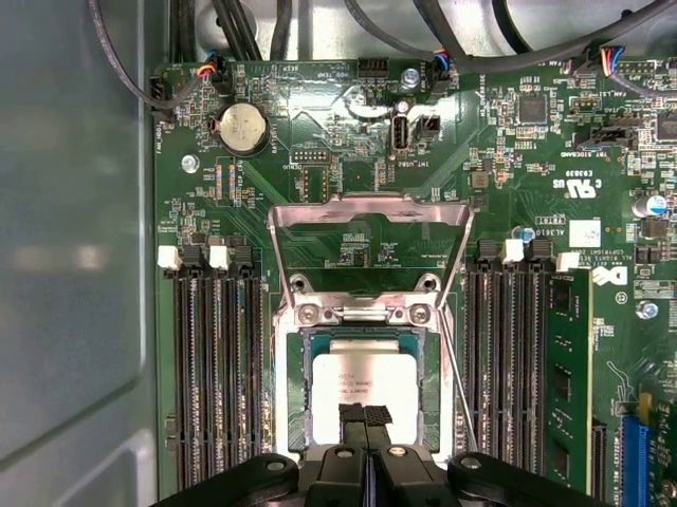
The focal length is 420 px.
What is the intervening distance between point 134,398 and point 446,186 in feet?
0.510

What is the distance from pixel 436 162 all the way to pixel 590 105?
7.0cm

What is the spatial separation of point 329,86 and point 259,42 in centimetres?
4.6

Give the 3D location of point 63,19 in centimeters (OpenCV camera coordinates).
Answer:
(-8.5, -7.4, 12.8)

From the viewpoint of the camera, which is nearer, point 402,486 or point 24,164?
point 402,486

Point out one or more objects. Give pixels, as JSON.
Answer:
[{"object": "cpu cover", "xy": [371, 207]}]

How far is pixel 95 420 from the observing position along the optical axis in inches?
5.58

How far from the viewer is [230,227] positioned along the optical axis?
0.180 meters

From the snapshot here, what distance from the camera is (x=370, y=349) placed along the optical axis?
0.567ft

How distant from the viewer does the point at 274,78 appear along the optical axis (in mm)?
178

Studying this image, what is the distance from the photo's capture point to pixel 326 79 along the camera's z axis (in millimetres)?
178

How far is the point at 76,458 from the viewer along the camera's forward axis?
132 millimetres

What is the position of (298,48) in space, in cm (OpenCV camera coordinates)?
(-1.8, -9.8, 19.3)

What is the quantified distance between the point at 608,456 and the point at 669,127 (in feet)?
0.468

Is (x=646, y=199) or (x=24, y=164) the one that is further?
(x=646, y=199)

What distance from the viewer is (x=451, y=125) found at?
0.177 m

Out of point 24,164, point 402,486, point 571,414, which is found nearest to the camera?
point 402,486

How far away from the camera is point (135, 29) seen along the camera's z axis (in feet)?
0.557
